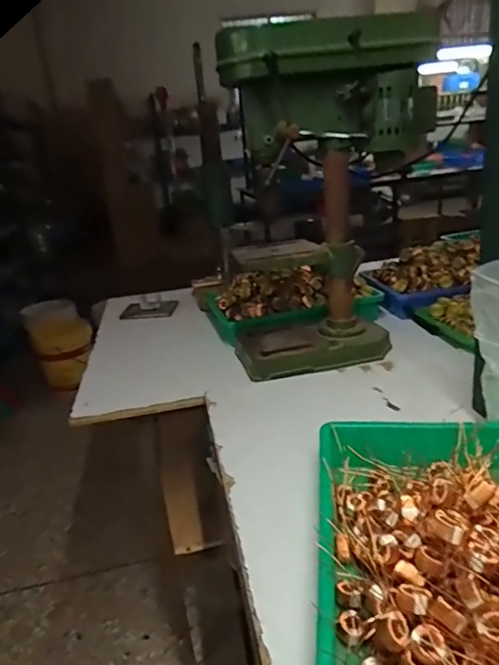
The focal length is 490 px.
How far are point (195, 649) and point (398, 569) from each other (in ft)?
3.147

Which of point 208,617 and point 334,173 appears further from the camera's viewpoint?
point 208,617

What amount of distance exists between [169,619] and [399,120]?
1.230 meters

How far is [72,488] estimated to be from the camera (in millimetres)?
1760

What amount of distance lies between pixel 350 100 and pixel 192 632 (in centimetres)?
119.7

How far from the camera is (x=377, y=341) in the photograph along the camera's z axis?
0.906 meters

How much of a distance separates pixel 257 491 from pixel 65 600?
926mm

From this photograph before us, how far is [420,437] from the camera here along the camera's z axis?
1.818 feet

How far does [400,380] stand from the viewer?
0.798 meters

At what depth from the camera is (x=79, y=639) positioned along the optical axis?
118.6 centimetres

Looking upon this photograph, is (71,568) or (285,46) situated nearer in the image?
(285,46)

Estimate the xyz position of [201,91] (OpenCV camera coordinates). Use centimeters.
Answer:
(-11.2, -55.9, 113.2)

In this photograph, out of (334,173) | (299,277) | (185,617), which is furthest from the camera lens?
(185,617)

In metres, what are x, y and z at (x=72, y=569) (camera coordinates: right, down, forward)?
(-0.501, 0.669, 1.376)

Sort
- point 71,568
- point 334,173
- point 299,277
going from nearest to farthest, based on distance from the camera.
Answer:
1. point 334,173
2. point 299,277
3. point 71,568

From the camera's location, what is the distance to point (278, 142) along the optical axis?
77.0 cm

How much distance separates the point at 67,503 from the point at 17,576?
1.281ft

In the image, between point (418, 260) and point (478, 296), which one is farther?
point (418, 260)

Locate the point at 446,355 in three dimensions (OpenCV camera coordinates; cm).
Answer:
(34.9, 4.0, 86.4)

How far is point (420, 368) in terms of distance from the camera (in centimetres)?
82.5

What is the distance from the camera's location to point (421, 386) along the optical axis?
0.771 meters

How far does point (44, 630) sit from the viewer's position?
3.973ft

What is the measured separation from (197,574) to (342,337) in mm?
845
